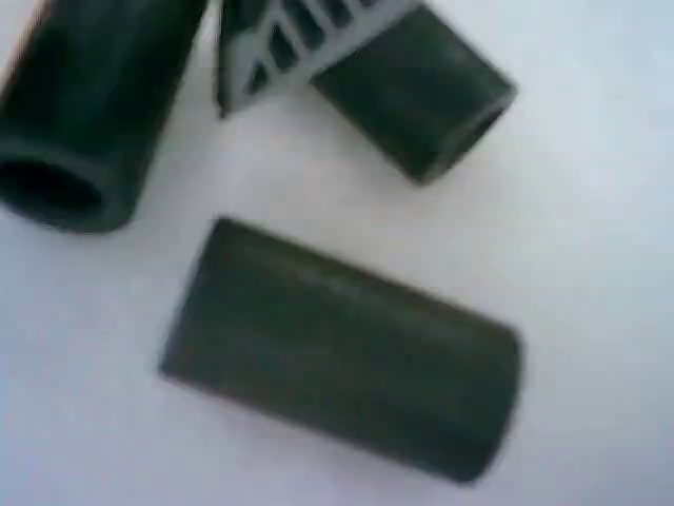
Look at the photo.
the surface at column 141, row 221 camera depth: 167 mm
